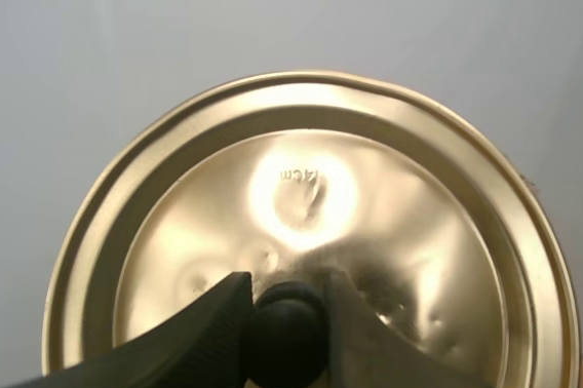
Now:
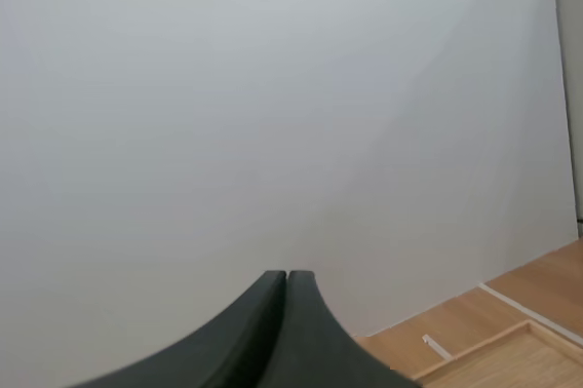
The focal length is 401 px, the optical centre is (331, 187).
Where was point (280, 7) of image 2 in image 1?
[385, 73]
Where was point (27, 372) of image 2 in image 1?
out of view
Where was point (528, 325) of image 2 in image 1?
out of view
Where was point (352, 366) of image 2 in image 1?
on the gripper
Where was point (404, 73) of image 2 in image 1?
[552, 78]
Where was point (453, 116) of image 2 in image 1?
out of view
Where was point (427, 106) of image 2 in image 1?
out of view
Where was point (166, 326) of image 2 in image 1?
out of view
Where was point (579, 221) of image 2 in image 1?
out of view
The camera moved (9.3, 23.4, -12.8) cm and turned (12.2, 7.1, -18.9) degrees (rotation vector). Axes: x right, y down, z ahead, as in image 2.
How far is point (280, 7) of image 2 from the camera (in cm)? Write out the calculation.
Same point in image 1: (385, 73)
Lens distortion: small
Corrected for the turn = (385, 73) rotated by (-12.2, -7.1, 18.9) degrees = (354, 175)
Shift in y = 175 - 7 = 168 px
Pixels from centre = 175 - 187 = -12 px
Depth = (focal length * move down - pixels from centre * move ahead) / shift = (401 * 23.4 - (-12) * (-12.8)) / 168 = (9383.4 - 153.6) / 168 = 9229.8 / 168 = 54.9 cm
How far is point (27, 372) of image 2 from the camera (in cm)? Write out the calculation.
Same point in image 1: out of view, so can't triangulate
Depth: about 51.2 cm
